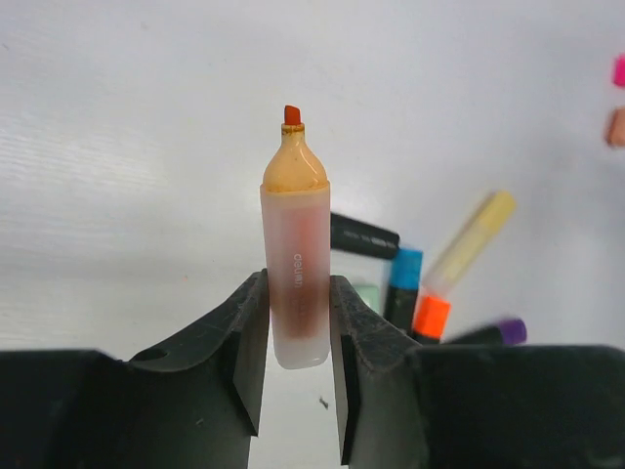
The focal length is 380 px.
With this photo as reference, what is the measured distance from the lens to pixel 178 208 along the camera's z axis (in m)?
0.256

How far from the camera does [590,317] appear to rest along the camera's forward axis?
0.426 metres

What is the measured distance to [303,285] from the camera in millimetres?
133

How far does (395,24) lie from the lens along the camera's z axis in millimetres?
310

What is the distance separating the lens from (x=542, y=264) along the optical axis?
0.391 meters

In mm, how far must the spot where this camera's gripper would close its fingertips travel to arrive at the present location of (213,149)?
151

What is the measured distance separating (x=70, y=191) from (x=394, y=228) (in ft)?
0.768

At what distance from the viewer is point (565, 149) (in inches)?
15.49

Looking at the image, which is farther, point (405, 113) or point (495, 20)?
point (495, 20)

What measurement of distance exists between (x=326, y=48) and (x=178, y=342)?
0.269m

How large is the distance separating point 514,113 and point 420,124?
111mm

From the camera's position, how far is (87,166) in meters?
0.234

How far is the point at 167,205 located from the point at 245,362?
0.188 meters

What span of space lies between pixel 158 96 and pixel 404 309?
241mm

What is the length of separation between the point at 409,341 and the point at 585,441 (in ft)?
0.175

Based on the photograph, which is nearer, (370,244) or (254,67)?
(254,67)

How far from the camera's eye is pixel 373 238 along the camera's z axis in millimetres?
301

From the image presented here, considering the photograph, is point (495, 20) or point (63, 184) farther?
point (495, 20)

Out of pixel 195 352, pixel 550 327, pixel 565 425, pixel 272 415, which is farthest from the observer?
pixel 550 327

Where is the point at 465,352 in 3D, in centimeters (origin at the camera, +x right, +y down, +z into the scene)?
(1.3, 1.0, 3.4)

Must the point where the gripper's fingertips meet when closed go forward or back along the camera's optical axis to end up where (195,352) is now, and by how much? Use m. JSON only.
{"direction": "back", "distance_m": 0.074}

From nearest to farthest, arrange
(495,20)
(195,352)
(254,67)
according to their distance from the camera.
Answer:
(195,352)
(254,67)
(495,20)

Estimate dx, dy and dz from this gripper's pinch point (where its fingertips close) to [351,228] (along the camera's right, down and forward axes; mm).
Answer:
(33, -25, 143)

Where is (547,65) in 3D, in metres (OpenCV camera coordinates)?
(0.231, -0.173, 0.376)

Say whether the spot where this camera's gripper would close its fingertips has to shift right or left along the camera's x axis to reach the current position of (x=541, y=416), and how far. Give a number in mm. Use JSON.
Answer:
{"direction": "right", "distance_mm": 24}

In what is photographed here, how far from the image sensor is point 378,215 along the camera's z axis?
31.4 centimetres

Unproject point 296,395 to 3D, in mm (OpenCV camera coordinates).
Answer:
(-15, 121, 297)
